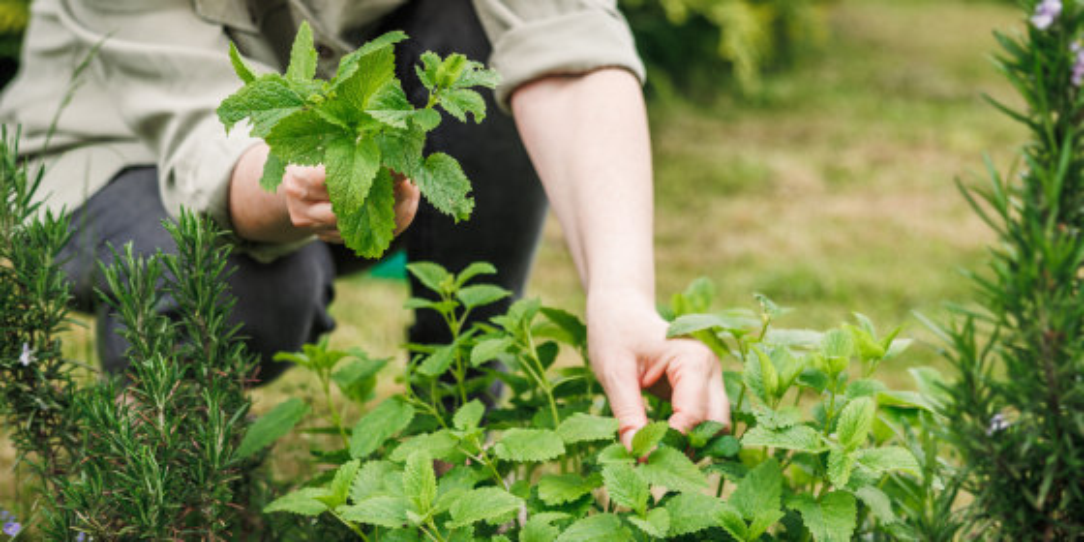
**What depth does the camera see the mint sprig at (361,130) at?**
1029 mm

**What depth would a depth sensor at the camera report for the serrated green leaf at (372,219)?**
1049 mm

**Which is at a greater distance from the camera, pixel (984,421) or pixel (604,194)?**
Pixel (604,194)

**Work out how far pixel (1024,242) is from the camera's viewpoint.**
972 mm

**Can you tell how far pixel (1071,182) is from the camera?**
965 mm

